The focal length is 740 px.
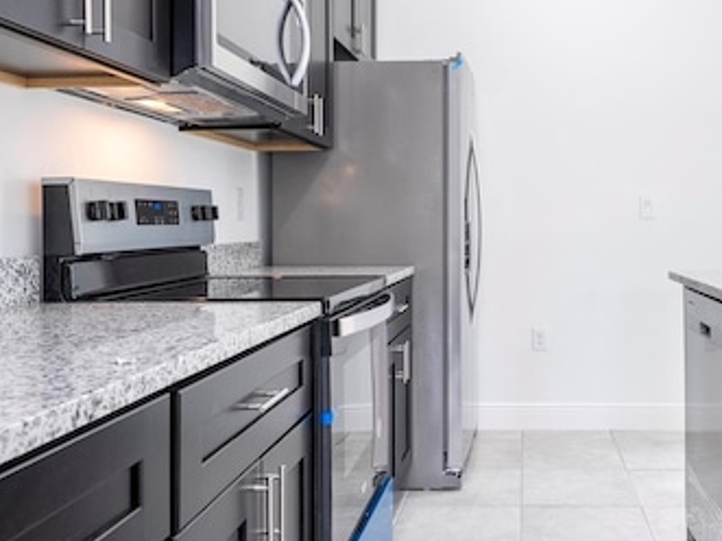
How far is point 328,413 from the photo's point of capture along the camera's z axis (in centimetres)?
163

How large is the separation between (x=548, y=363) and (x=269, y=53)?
2.22 metres

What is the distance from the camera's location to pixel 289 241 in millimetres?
2967

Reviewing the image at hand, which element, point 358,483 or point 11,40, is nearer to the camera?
point 11,40

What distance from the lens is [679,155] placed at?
3.35 meters

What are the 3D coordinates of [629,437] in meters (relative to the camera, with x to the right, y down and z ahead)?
(1.24, 0.77, 3.33)

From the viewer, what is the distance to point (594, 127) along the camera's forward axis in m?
3.42

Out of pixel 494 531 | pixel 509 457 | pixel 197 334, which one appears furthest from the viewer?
pixel 509 457

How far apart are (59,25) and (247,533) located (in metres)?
0.87

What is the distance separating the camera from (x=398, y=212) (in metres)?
2.84

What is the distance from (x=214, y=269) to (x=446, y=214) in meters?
0.86

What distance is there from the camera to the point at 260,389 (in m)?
1.32

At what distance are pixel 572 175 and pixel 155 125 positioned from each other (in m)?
1.99

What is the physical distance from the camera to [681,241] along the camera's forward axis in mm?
3377

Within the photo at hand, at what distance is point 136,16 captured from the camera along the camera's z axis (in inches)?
57.5

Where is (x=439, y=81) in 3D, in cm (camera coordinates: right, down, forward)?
(30, -72, 276)

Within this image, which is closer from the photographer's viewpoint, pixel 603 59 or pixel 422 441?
pixel 422 441

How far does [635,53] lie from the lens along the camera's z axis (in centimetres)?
335

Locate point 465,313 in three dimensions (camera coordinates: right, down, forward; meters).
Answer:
(0.43, 0.17, 2.97)

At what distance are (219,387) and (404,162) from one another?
1.80 meters

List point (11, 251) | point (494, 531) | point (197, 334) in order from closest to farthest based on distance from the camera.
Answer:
1. point (197, 334)
2. point (11, 251)
3. point (494, 531)

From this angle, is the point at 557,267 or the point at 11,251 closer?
the point at 11,251

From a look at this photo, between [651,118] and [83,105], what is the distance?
2.53 meters
